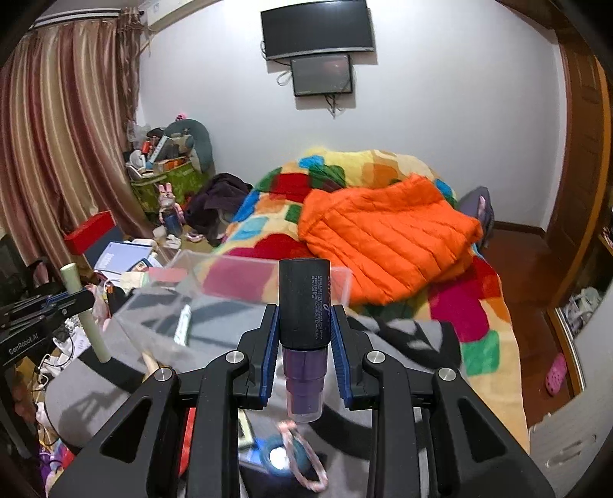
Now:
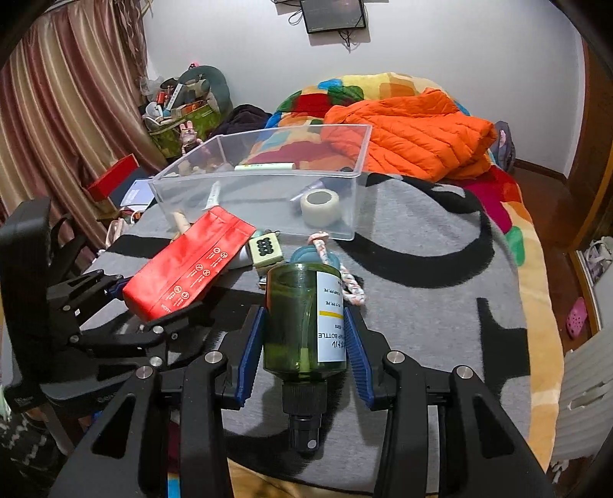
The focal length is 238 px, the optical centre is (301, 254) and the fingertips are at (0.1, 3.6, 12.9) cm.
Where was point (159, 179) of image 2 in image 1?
[126, 313]
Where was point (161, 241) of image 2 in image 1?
[129, 371]
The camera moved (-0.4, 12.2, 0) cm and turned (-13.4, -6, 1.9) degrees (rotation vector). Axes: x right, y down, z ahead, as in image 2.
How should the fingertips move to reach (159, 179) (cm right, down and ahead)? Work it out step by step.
Same point in image 1: (126, 313)
Lens distortion: too large to triangulate
Depth by eye ≈ 25.8 cm
Right of the camera ≈ -18.5 cm
Down from the camera ≈ -9.7 cm
Offset = (right, down, depth) − fingertips = (-18.5, -9.7, 25.8) − (0.1, 3.6, 12.9) = (-18.6, -13.3, 12.9) cm
Between the fingers? no
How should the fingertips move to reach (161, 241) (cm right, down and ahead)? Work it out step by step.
Same point in image 1: (129, 371)
Lens distortion: too large to triangulate
Depth by eye ≈ 27.7 cm
Right of the camera ≈ -18.6 cm
Down from the camera ≈ -1.7 cm
Offset = (right, down, depth) − fingertips = (-18.6, -1.7, 27.7) − (0.1, 3.6, 12.9) = (-18.7, -5.3, 14.8) cm
Between the fingers? no
